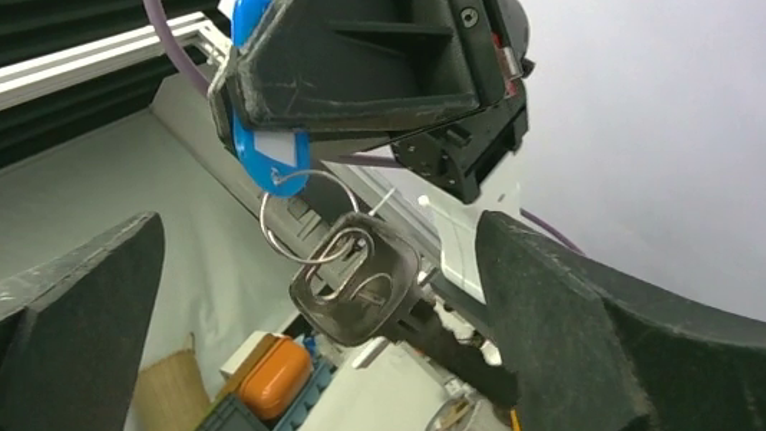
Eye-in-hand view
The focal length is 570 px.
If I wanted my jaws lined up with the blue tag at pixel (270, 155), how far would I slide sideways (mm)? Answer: 9 left
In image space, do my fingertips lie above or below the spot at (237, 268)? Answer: above
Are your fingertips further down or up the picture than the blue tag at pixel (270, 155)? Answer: down
